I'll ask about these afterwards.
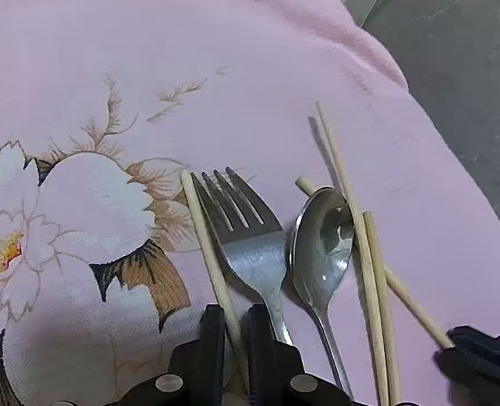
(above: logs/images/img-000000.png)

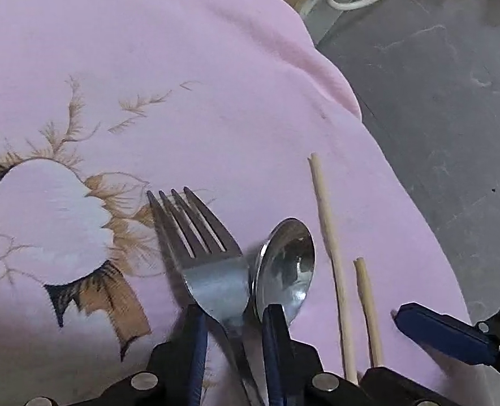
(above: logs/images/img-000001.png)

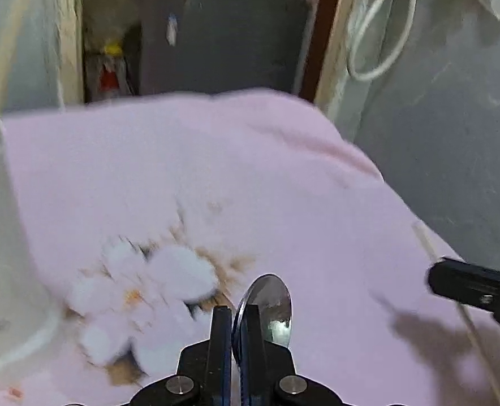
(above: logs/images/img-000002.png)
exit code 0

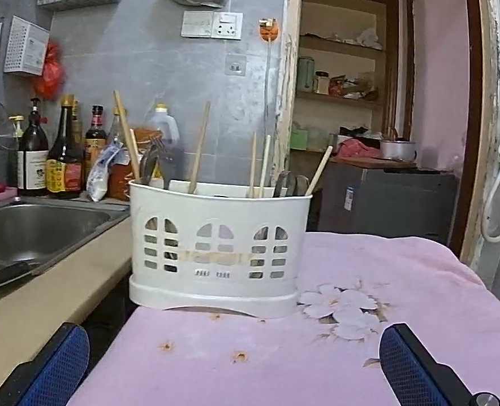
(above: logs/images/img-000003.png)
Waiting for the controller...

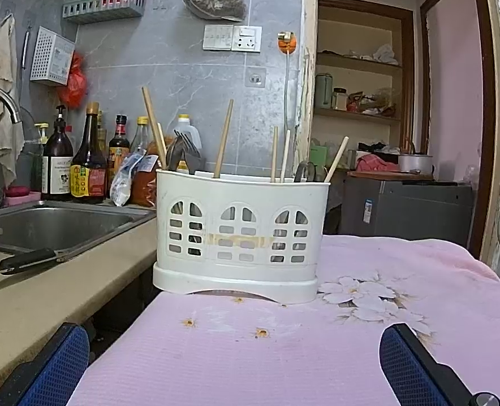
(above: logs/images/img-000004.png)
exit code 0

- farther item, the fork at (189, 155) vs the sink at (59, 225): the fork
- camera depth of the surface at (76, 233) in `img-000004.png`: 75 centimetres
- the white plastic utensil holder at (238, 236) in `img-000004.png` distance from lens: 34 centimetres
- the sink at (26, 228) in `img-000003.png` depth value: 70 centimetres
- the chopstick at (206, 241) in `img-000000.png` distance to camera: 13 centimetres
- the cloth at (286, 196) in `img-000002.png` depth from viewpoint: 31 centimetres
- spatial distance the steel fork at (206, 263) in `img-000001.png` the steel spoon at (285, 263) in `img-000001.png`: 3 centimetres
